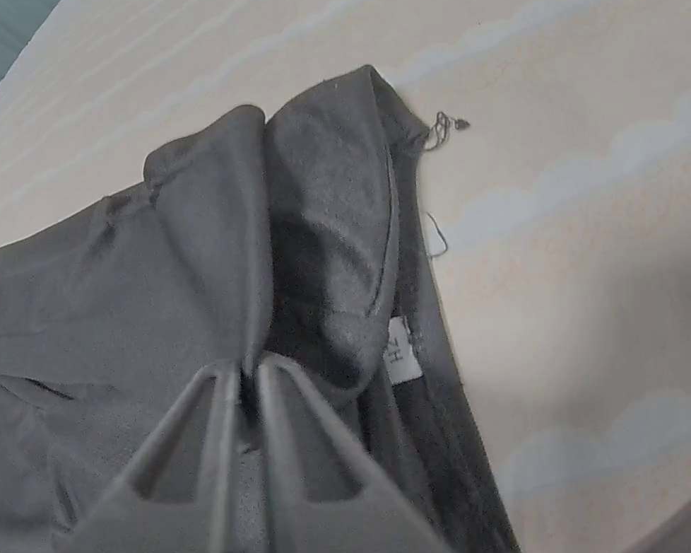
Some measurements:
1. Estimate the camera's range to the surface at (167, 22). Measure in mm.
273 mm.
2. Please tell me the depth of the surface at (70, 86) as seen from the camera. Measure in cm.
33.6 cm.
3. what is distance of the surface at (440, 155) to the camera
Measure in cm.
13.6 cm.
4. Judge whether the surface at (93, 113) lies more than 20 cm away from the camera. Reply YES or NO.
YES.
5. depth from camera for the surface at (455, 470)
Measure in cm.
10.4 cm.
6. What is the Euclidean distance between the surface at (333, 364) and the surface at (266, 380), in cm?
2.9 cm.
